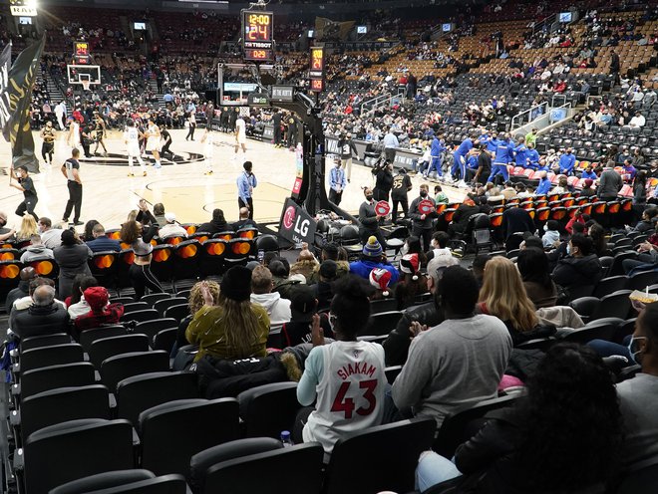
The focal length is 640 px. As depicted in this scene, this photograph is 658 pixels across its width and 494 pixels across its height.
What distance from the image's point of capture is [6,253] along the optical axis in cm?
899

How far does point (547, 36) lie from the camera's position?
33.7 metres

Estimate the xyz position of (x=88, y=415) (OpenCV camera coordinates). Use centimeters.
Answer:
(-144, 101, 384)

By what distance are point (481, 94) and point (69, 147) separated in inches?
729

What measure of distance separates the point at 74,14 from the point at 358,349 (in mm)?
53105

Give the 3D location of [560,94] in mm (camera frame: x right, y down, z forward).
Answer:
(9540, -6299, 26484)

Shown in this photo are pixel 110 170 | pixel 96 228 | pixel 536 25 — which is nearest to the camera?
pixel 96 228

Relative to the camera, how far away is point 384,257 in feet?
25.8

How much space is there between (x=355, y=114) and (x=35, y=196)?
78.3 feet

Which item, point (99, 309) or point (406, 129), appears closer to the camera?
point (99, 309)

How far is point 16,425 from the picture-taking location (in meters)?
4.14

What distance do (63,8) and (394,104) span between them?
2949 cm

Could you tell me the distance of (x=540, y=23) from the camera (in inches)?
1427

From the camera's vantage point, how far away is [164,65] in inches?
1913

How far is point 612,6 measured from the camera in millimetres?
32906

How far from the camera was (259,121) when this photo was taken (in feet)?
109

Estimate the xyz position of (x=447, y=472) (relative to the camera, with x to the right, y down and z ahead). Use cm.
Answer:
(51, 98, 279)

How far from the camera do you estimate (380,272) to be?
685 cm

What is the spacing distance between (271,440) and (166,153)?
2293cm

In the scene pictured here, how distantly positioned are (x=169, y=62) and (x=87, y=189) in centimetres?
3432

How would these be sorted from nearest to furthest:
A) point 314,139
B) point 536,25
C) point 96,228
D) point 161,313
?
point 161,313 → point 96,228 → point 314,139 → point 536,25

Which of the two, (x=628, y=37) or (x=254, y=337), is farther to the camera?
(x=628, y=37)

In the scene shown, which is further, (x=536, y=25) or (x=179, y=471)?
(x=536, y=25)
